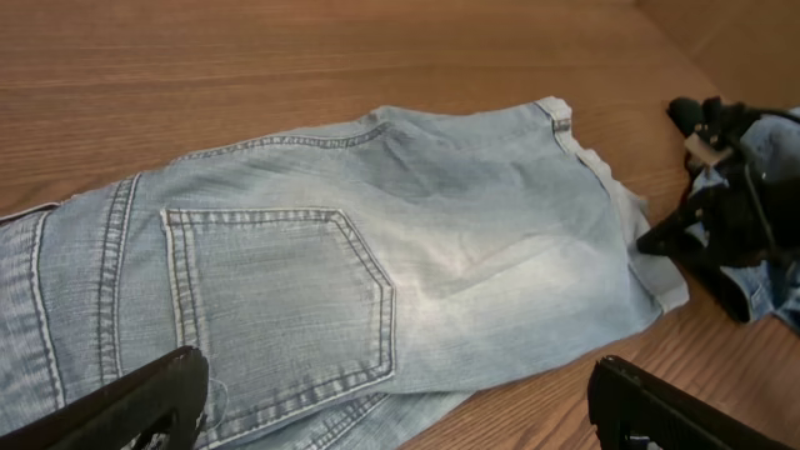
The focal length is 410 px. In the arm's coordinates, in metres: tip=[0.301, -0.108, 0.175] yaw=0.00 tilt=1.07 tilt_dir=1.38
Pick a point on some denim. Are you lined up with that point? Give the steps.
Denim: pixel (388, 258)
Where the gripper would land, going straight down: (304, 437)
Offset right in the image ≈ 0.041 m
Offset up in the image ≈ 0.114 m
Image right, in the arm's axes = (cos(yaw), sin(yaw)) = (cos(0.00), sin(0.00)) = (1.000, 0.000)
Image up, in the arm's axes = (-sin(yaw), cos(yaw)) = (0.000, 1.000)
Move = offset right × image right + offset up × image up = 0.041 × (1.000, 0.000) + 0.114 × (0.000, 1.000) = (0.041, 0.114) m
Target = tip + move = (0.301, -0.108) + (0.041, 0.114) = (0.342, 0.006) m
Length of the move = √(0.041² + 0.114²) = 0.121 m
Lined up (within 0.02 m)? 0.121 ≥ 0.02, so no
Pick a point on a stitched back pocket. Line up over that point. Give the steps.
Stitched back pocket: pixel (284, 291)
Where the gripper would land, going straight down: (304, 437)
Offset right in the image ≈ -0.024 m
Offset up in the image ≈ 0.076 m
Image right, in the arm's axes = (cos(yaw), sin(yaw)) = (cos(0.00), sin(0.00)) = (1.000, 0.000)
Image up, in the arm's axes = (-sin(yaw), cos(yaw)) = (0.000, 1.000)
Move = offset right × image right + offset up × image up = -0.024 × (1.000, 0.000) + 0.076 × (0.000, 1.000) = (-0.024, 0.076) m
Target = tip + move = (0.301, -0.108) + (-0.024, 0.076) = (0.277, -0.032) m
Length of the move = √((-0.024)² + 0.076²) = 0.080 m
Already lined up (within 0.02 m)? 0.080 ≥ 0.02, so no
